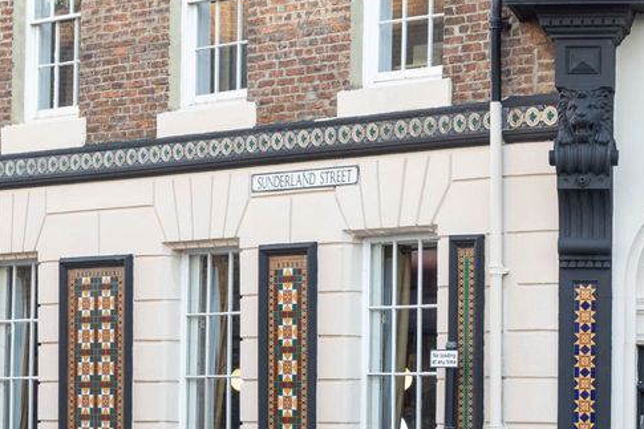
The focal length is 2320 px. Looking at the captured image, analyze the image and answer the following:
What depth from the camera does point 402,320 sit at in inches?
731

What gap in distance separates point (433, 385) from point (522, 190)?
1.90m

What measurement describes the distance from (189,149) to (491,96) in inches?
140

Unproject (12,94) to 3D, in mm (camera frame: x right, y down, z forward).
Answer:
(-2887, -1117, 21873)

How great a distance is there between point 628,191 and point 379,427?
3150 millimetres

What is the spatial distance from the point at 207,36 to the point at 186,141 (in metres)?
0.96

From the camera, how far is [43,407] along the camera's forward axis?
842 inches

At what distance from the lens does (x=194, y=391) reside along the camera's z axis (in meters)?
20.3

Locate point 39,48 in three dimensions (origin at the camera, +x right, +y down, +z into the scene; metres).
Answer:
(-2.65, -1.56, 21.92)

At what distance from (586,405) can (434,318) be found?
185cm

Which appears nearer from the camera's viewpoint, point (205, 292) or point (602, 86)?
point (602, 86)

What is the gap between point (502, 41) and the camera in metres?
17.5

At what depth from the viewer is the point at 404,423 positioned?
60.7 ft

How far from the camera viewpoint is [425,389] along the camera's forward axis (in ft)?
60.2

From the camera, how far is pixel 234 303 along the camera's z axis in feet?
65.8

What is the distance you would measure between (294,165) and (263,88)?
2.54ft

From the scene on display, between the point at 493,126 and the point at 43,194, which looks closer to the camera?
the point at 493,126

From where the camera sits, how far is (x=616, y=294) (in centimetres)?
1687

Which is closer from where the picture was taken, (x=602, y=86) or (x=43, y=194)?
(x=602, y=86)

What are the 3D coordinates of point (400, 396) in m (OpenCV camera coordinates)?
(0.63, 1.45, 18.57)

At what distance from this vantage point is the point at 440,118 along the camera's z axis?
18.0 m
